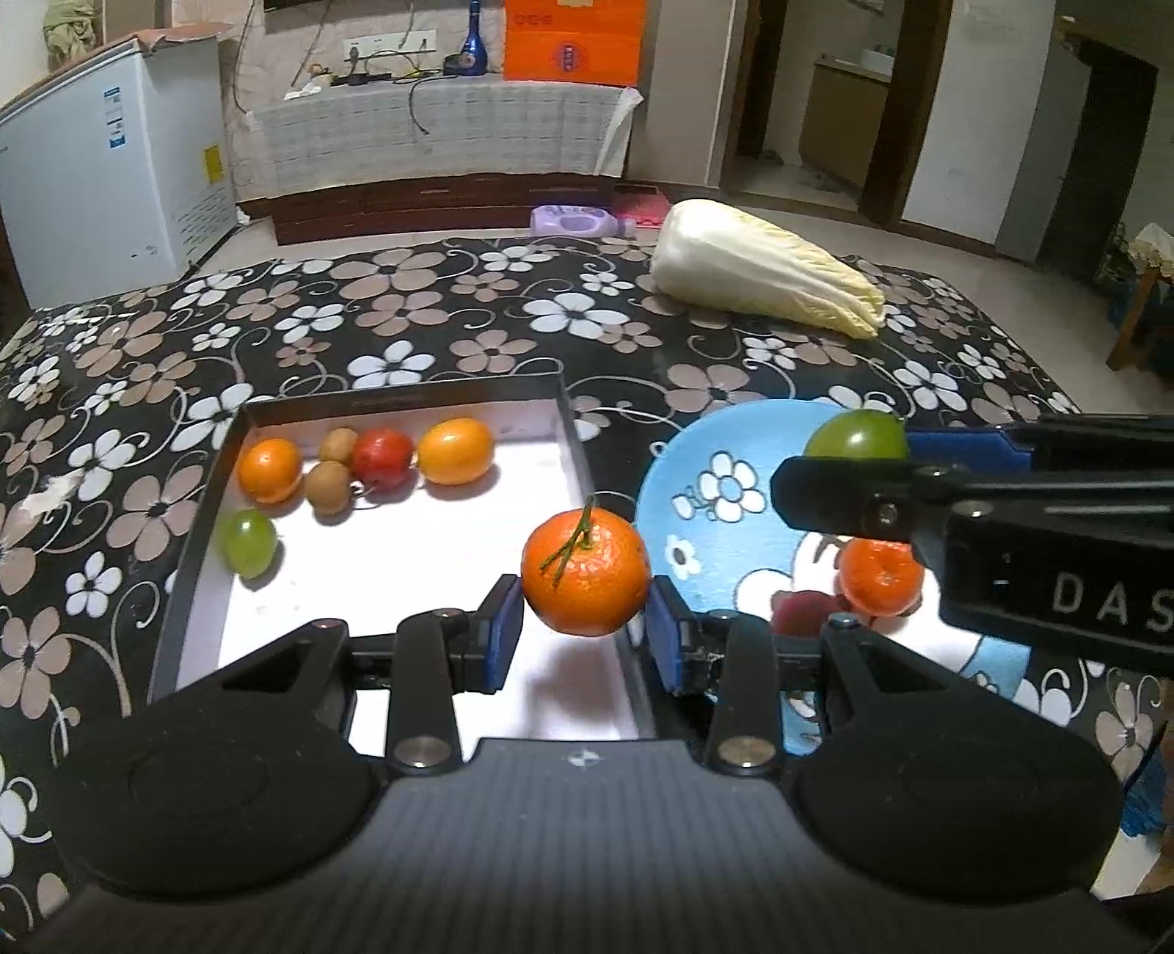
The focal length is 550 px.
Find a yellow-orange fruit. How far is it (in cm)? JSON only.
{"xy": [456, 450], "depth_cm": 25.1}
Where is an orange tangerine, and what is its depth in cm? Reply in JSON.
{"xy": [585, 573], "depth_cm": 14.3}
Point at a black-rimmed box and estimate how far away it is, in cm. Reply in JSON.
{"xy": [193, 544], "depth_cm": 18.6}
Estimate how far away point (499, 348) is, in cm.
36.6
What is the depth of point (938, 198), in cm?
211.9
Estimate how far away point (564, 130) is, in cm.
145.1
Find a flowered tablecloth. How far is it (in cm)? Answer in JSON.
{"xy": [441, 331], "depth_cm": 37.8}
